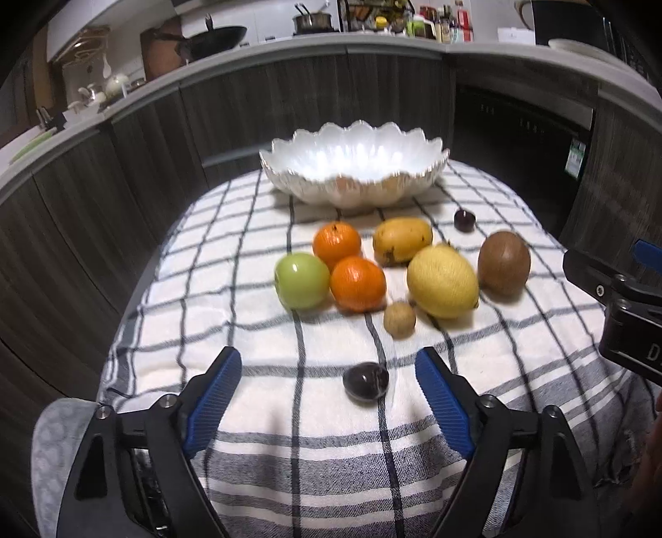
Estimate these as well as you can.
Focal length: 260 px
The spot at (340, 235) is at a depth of 23.9 cm.
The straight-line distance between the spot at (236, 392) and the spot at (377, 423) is 10.5 cm.
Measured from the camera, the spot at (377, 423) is 14.6 cm away.
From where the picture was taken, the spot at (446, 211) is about 31.6 cm away.
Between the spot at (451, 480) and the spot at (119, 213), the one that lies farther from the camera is the spot at (119, 213).
